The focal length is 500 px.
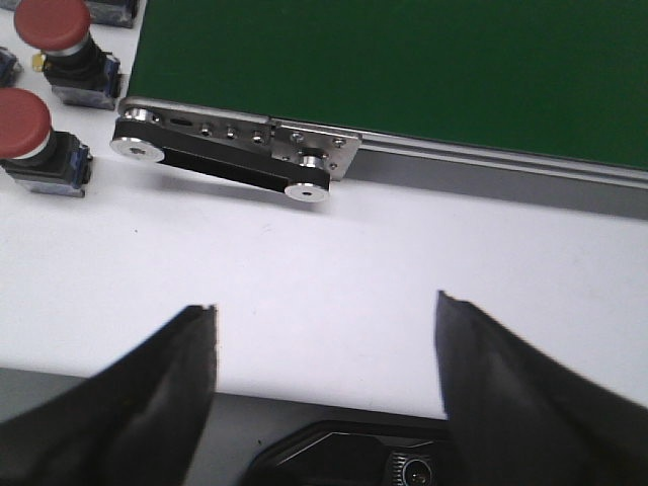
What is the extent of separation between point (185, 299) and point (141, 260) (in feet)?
0.121

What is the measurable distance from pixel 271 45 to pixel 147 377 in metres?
0.238

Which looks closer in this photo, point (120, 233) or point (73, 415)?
point (73, 415)

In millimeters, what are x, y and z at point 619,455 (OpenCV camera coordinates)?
(37, 29, 62)

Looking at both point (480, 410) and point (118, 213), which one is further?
point (118, 213)

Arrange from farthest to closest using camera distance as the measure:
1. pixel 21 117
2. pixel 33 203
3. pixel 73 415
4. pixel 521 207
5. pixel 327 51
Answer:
pixel 521 207
pixel 33 203
pixel 327 51
pixel 21 117
pixel 73 415

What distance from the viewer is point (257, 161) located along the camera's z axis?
0.279 metres

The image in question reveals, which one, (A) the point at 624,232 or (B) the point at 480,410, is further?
(A) the point at 624,232

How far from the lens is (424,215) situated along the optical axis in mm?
342

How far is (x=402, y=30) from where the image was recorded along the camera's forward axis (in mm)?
297

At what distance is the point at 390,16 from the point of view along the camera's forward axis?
0.299m

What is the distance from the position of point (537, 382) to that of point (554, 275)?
0.288 metres

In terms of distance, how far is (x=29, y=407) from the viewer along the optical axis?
28.2 cm

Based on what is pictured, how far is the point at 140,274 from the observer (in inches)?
12.08

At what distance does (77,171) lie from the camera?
0.984 ft

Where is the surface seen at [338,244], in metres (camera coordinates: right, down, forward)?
(0.009, 0.016, 0.329)

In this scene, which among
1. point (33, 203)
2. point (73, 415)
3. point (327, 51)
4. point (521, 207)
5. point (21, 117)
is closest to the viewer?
point (73, 415)

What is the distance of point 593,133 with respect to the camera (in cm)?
29.3

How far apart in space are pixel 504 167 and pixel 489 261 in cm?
7.2

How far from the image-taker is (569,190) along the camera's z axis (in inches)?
13.77

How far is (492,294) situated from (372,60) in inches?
6.73

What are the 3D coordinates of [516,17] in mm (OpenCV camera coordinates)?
(119, -125, 310)

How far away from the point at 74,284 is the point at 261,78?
16.6 cm
